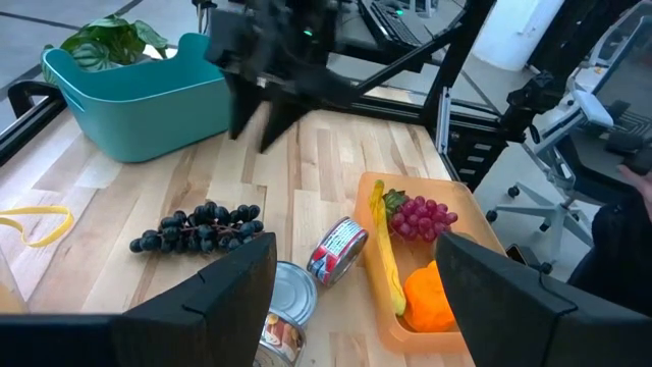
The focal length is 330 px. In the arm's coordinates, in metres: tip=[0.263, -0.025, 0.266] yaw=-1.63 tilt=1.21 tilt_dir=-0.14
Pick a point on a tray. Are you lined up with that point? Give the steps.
Tray: at (401, 341)
Where the gripper would land if lowered vertically: below the image
Gap right in the image ~ 0.124 m
Gap up in the image ~ 0.087 m
Image right, in the arm's axes = (cos(yaw), sin(yaw)) = (cos(-1.63), sin(-1.63)) = (-0.059, -0.998)
Image up, in the arm's axes = (-sin(yaw), cos(yaw)) = (0.998, -0.059)
Move = gap right * image right + gap up * image up = 0.124 * (-0.059, -0.998) + 0.087 * (0.998, -0.059) = (0.080, -0.129) m
Goal = tip + move = (0.263, -0.025) + (0.080, -0.129) = (0.343, -0.154) m
Distance to move = sqrt(0.080**2 + (-0.129)**2) = 0.152 m
Lined up (within 0.02 m)? 0.152 >= 0.02, so no
